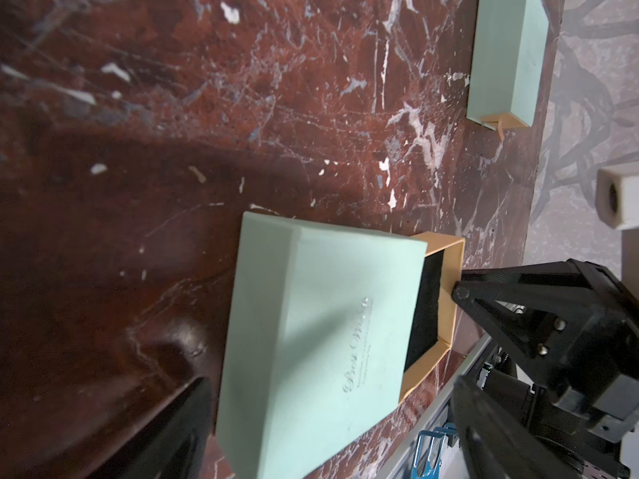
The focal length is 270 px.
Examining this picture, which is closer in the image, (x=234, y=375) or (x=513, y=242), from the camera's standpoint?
(x=234, y=375)

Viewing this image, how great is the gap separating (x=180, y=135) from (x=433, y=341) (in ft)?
0.71

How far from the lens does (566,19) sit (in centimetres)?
48.6

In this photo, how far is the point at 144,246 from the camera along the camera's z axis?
0.288 feet

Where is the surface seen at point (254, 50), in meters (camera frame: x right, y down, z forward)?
(-0.024, -0.066, 0.101)

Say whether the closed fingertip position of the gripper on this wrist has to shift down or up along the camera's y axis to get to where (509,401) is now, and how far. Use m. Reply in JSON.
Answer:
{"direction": "down", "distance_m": 0.157}

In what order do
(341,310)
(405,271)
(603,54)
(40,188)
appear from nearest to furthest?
1. (40,188)
2. (341,310)
3. (405,271)
4. (603,54)

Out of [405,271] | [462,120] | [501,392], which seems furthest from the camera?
[501,392]

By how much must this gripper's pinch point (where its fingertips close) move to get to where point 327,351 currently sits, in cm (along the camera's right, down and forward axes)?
(-0.1, -1.1, 0.4)

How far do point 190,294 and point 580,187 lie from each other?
706mm

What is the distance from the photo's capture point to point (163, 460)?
7.1 centimetres

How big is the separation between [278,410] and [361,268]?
0.177 feet

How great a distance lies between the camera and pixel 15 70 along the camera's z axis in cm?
6.5

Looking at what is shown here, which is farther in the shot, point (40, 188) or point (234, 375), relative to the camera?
point (234, 375)

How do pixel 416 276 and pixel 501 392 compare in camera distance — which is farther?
pixel 501 392

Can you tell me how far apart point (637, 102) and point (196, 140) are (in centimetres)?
71.5

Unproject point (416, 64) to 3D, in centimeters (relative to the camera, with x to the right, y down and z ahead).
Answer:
(6.4, -10.8, 17.3)

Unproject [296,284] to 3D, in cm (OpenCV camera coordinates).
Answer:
(-0.7, 1.3, 8.5)

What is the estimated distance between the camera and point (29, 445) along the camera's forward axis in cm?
7.7

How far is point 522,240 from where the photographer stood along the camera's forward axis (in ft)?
1.70

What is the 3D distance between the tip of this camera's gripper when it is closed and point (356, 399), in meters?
0.03

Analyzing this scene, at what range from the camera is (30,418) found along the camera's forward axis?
0.251ft

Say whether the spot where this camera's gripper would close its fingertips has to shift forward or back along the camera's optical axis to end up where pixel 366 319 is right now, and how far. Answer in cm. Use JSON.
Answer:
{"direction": "forward", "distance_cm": 1.8}

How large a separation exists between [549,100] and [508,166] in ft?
1.00

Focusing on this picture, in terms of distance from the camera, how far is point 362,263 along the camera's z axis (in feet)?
0.35

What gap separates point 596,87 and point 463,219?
480mm

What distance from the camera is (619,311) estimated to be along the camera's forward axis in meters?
0.15
